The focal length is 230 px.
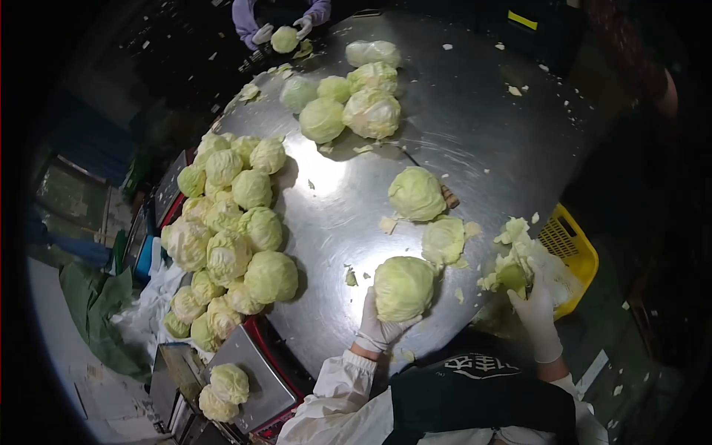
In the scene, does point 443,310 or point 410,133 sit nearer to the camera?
point 443,310

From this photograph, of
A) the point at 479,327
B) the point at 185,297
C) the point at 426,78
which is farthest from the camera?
the point at 479,327

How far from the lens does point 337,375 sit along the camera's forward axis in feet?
1.080

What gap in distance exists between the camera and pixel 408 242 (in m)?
0.501

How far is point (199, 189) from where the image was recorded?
59.3 centimetres

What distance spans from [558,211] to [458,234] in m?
0.617

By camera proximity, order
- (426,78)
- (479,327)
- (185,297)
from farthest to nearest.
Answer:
(479,327) → (426,78) → (185,297)

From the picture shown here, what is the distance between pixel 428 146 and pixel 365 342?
0.491 metres

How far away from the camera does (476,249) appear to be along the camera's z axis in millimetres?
468

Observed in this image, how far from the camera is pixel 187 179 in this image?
0.552 m

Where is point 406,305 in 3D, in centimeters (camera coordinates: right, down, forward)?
(4.1, 11.9, 33.3)

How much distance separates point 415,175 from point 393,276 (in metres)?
0.198

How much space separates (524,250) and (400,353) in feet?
1.166

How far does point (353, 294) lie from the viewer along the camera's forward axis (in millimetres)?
507

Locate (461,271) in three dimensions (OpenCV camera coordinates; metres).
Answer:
(0.176, 0.093, 0.461)

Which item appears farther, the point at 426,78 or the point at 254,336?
the point at 426,78

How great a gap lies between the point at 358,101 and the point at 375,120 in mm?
63

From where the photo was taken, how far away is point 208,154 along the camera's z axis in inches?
21.68

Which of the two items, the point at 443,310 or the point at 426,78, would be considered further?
the point at 426,78

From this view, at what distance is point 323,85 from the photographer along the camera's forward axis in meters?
0.620

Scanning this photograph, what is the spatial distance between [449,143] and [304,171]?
0.419 m

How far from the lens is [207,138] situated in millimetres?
551

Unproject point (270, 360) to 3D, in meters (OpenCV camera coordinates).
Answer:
(-0.256, 0.312, 0.427)
